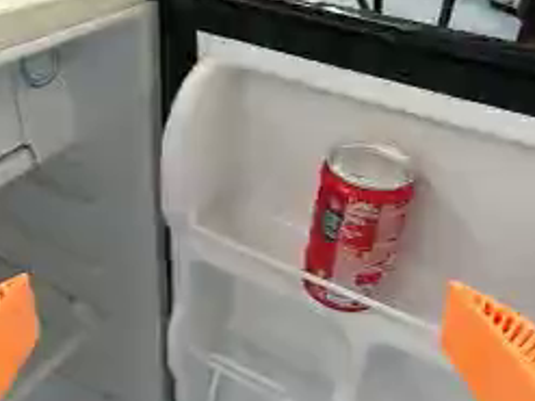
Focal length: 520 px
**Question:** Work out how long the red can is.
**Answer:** Approximately 9.1 centimetres.

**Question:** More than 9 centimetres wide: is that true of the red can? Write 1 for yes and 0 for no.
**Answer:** 0

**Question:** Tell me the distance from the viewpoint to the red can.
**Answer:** Looks like 29.7 centimetres.

